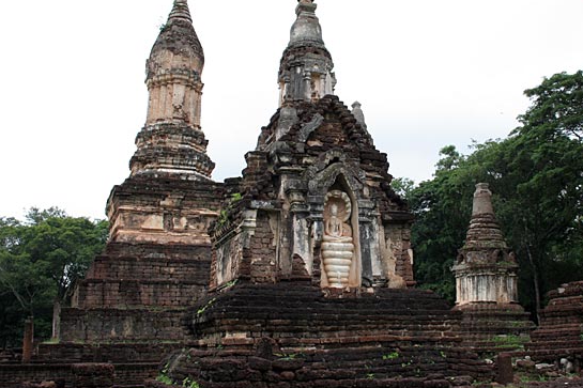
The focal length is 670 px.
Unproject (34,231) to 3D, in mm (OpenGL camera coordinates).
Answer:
(-18014, -2604, -48147)

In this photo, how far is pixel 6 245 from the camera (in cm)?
4843

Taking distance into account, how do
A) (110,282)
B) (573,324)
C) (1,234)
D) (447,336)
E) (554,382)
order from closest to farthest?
(554,382), (447,336), (573,324), (110,282), (1,234)

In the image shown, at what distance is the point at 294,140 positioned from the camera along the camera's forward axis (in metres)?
14.8

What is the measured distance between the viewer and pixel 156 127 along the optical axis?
97.1ft

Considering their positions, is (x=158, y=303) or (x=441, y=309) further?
(x=158, y=303)

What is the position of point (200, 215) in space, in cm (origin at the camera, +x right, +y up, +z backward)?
(-381, -89, -2833)

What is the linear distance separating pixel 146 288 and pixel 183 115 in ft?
27.0

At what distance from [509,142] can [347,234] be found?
2392 centimetres

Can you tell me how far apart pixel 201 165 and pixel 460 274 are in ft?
40.3

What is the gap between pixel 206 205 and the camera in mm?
28539

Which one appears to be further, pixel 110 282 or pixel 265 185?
pixel 110 282

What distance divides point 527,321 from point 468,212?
1183 cm

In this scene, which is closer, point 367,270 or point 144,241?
point 367,270

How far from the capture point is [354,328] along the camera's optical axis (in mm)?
12825

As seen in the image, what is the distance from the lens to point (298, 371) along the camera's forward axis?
861 cm

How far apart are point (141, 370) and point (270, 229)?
10360 millimetres

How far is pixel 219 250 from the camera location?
1603 centimetres

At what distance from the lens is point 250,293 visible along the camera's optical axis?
41.1ft

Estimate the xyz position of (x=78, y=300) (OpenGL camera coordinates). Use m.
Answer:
(-8.05, -4.04, -25.95)

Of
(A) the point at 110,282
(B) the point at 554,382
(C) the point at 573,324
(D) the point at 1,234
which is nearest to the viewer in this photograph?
(B) the point at 554,382

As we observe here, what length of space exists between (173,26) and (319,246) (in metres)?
20.0

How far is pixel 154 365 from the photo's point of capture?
73.9ft
